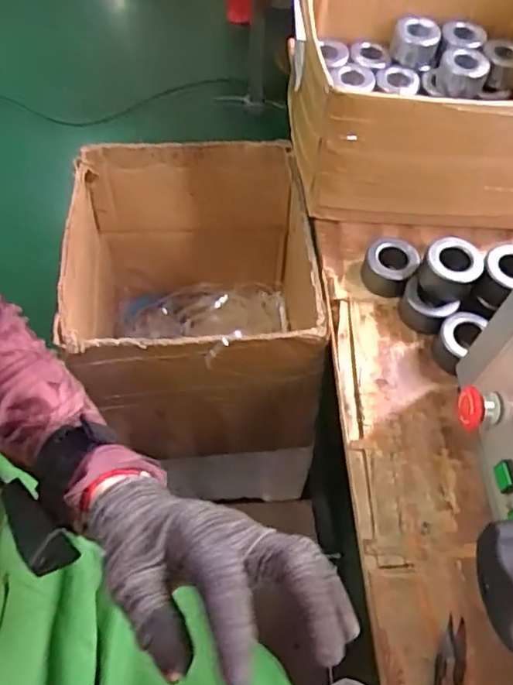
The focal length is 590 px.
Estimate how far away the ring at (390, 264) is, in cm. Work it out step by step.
Edges: (361, 266), (419, 265)
Physical size ≈ 6.7 cm
Apparent size = √((419 - 361)² + (266 - 265)²) = 58 px
Distance from the camera = focal length × physical size / apparent size = 590 × 6.7 / 58 = 68.2 cm
